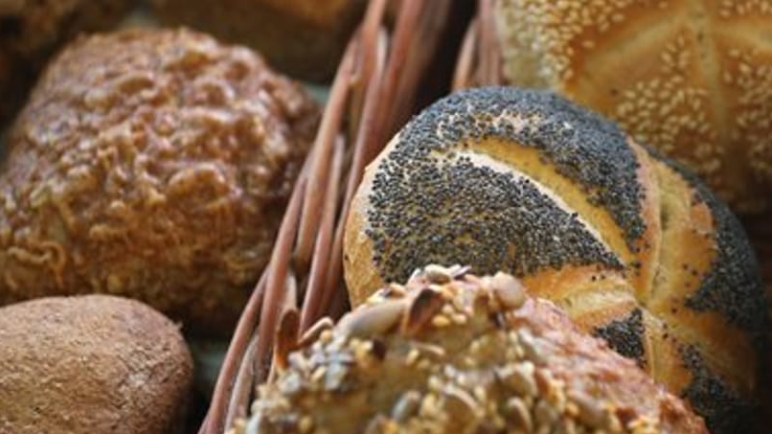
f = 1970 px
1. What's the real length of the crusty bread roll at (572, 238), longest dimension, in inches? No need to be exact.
4 inches
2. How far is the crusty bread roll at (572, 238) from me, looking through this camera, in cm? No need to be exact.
43 centimetres
